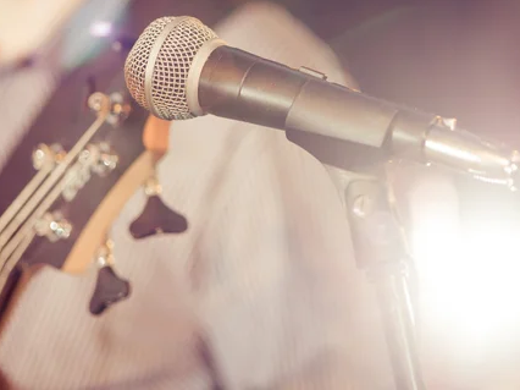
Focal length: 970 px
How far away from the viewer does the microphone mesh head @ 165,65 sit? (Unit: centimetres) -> Depth: 48.0 centimetres.
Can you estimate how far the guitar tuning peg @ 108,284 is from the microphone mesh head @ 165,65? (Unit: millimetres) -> It comes to 205 millimetres.
